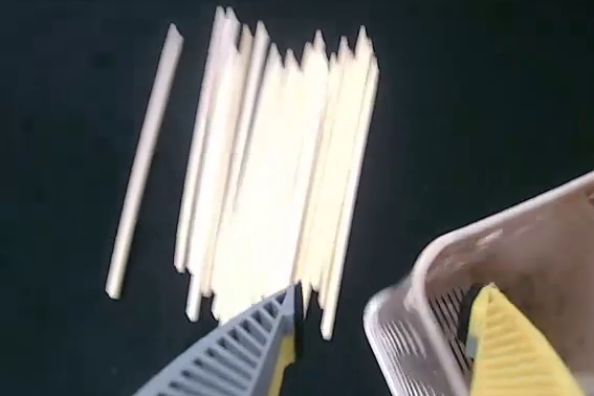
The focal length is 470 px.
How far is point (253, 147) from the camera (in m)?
0.313
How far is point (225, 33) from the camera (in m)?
0.338
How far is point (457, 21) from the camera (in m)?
0.345
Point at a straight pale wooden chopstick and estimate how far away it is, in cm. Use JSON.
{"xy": [173, 44], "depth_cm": 33.7}
